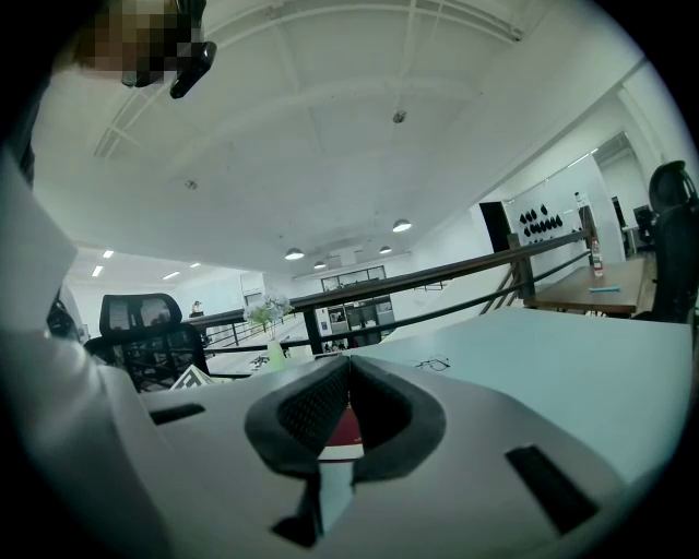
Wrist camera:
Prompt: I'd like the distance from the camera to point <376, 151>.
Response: The depth is 262.5 cm.

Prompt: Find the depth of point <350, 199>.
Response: 381.2 cm from the camera.

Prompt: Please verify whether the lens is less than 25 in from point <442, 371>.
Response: Yes.

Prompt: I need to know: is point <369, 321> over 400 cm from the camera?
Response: Yes.

